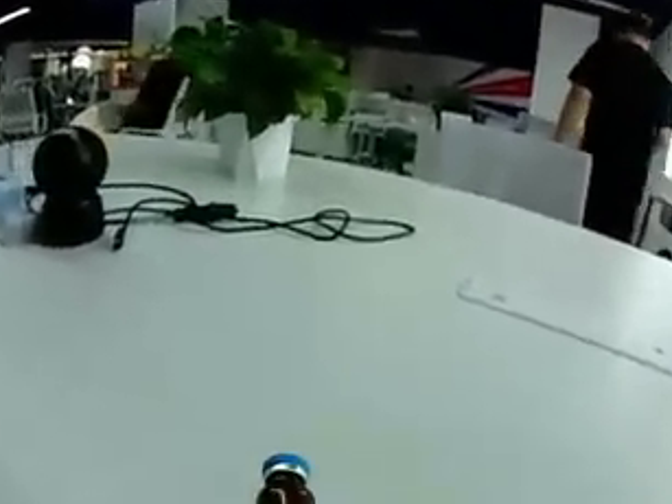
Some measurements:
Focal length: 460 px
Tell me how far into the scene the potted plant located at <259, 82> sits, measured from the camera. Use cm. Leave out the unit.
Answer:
75.0
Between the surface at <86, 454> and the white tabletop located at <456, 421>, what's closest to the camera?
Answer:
surface at <86, 454>
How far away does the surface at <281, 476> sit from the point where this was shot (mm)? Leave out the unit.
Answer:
111
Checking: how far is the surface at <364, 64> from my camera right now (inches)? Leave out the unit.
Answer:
217.5
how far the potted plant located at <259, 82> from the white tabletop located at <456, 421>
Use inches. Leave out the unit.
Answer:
25.7
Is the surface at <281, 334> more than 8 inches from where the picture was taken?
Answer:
Yes.
